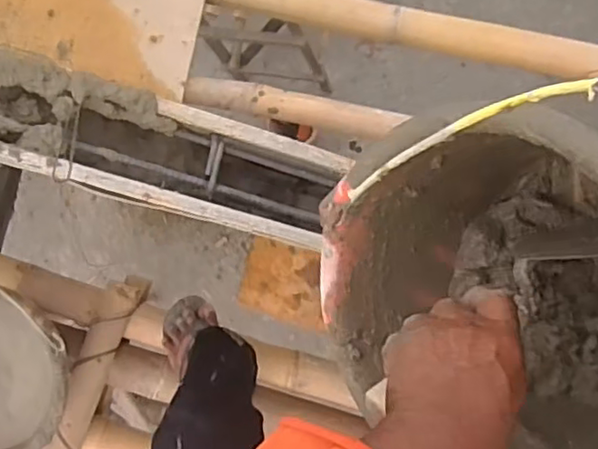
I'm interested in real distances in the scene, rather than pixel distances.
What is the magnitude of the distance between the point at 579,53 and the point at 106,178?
1.056 metres

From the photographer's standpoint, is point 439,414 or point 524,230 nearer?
point 439,414

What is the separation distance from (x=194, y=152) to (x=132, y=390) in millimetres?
558

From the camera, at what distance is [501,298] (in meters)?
0.437

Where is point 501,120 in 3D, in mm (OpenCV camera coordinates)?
(122, -64, 393)

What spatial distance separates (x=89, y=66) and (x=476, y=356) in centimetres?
120.4

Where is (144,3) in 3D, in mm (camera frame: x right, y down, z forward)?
(-348, -498, 1339)

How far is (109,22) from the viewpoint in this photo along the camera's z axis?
1343 mm

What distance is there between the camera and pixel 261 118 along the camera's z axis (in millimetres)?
1386

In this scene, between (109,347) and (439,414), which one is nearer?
(439,414)

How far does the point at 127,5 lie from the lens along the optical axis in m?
1.341

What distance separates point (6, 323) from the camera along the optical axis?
97.1cm

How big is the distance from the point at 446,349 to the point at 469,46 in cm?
104.7

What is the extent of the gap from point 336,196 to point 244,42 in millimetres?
2487

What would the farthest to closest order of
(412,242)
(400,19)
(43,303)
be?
(400,19) > (43,303) > (412,242)

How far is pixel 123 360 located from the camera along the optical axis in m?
1.113

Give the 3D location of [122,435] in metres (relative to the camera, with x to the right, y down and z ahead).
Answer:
(-0.322, 0.380, 1.112)

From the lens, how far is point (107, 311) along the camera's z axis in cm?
108.5

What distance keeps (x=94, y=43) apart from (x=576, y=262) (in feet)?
3.743

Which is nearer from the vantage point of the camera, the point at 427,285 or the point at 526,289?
the point at 526,289

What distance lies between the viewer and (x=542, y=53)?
131.5 centimetres

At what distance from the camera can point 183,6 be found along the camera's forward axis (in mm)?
1336

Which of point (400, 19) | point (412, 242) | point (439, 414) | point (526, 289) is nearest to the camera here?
point (439, 414)
